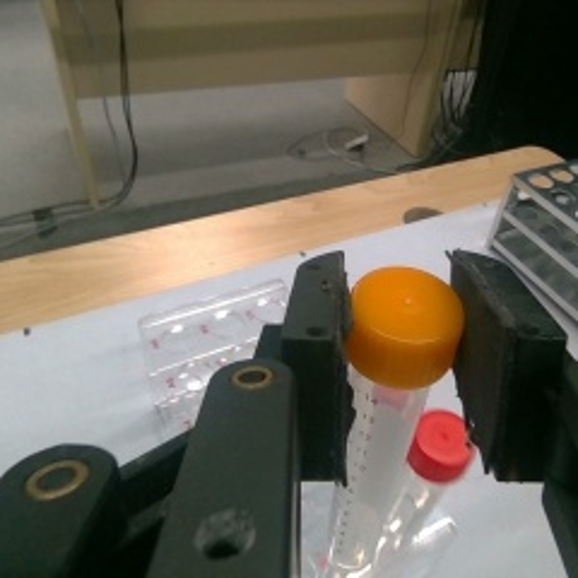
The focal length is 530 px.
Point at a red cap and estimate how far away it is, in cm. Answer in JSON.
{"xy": [441, 451], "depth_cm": 15.7}
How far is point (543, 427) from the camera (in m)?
0.081
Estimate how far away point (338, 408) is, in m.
0.079
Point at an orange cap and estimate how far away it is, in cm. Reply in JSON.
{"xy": [405, 307], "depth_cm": 10.3}
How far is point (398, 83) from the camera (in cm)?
186.9
